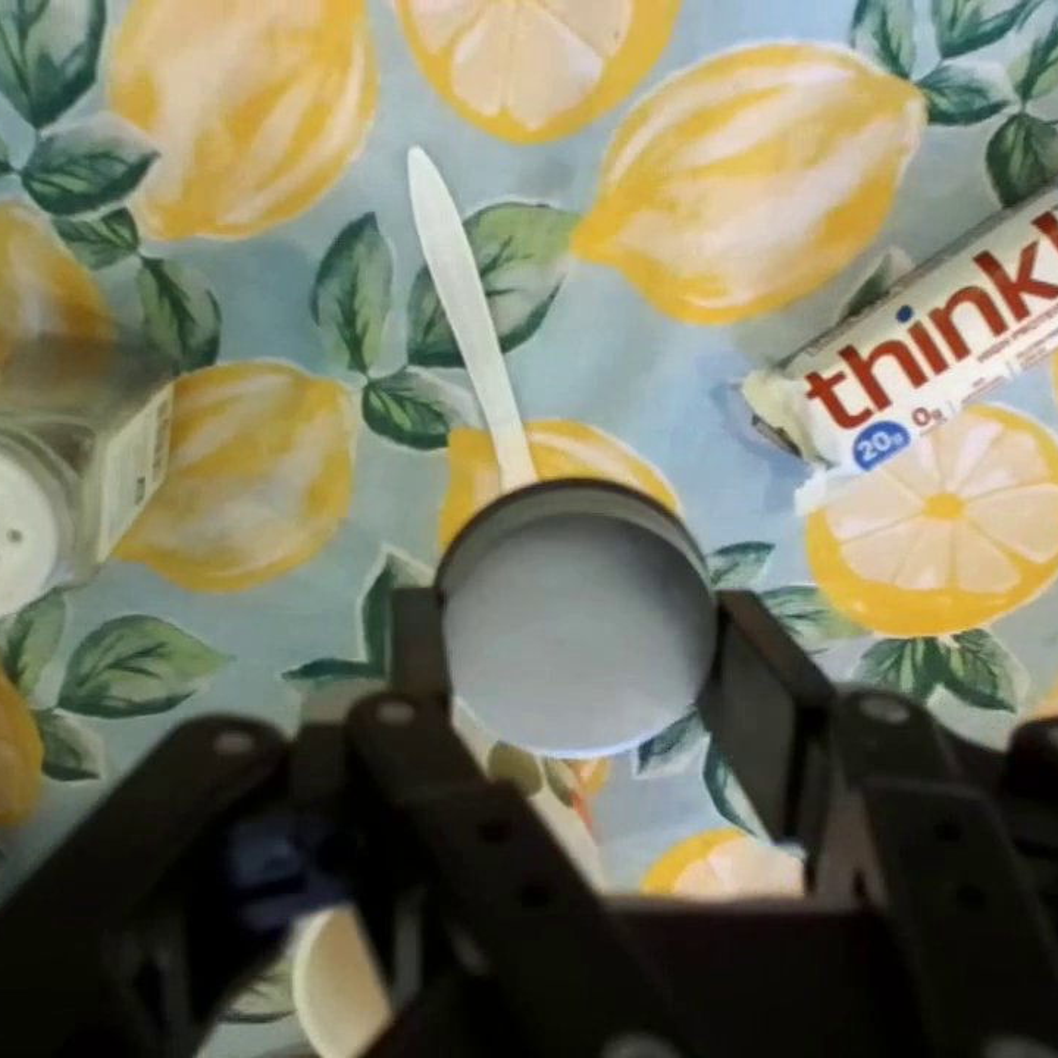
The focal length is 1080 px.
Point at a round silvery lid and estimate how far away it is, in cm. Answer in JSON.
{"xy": [573, 575], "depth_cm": 16.7}
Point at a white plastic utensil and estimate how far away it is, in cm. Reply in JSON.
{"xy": [435, 215], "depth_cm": 29.5}
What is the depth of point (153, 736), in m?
0.357
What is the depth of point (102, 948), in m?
0.088
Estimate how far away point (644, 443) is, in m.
0.316
